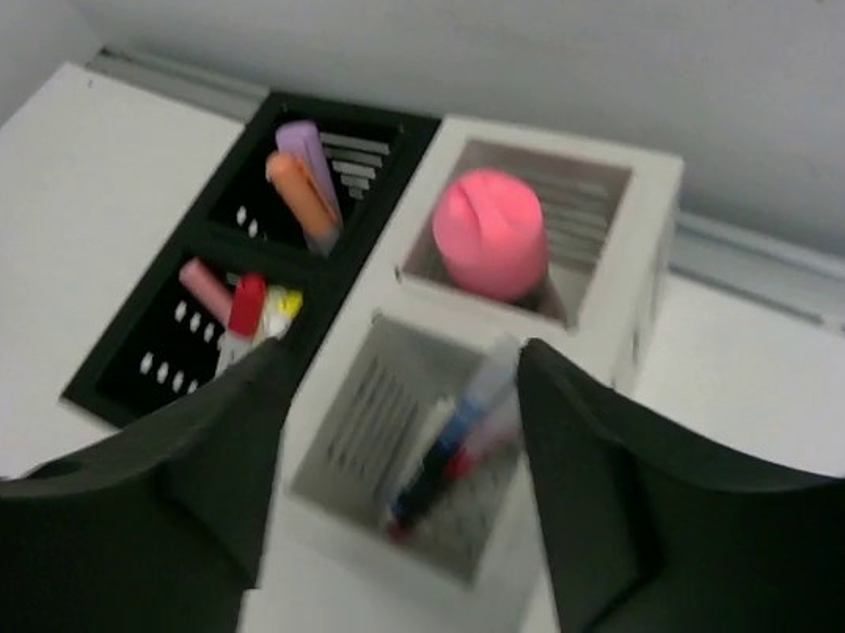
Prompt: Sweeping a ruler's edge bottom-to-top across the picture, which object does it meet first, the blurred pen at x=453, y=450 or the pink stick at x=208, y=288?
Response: the blurred pen

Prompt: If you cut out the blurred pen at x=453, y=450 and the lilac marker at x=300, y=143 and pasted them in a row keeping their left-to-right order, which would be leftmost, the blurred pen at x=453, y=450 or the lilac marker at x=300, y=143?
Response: the lilac marker

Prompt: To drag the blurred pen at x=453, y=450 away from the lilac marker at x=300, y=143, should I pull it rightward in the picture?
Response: yes

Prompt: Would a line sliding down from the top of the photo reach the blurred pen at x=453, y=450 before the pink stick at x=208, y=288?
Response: no

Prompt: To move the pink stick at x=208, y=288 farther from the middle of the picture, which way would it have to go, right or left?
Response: left

